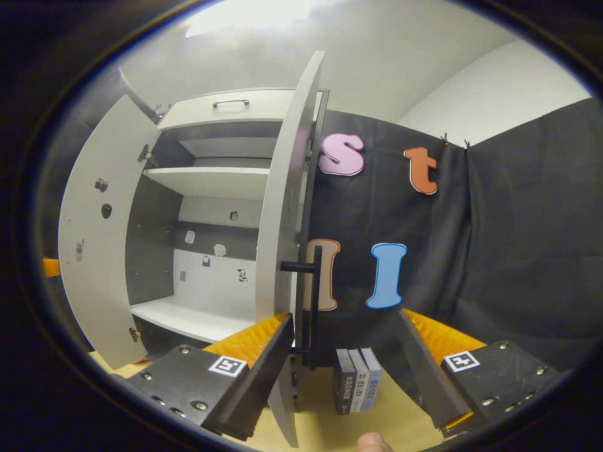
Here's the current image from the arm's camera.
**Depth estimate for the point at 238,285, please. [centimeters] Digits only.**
68.9

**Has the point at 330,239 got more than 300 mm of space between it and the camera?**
yes

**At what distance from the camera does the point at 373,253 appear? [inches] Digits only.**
29.4

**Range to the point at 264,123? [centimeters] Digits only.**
46.5

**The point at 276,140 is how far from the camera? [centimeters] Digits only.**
56.5

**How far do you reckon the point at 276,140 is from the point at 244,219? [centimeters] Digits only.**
32.9

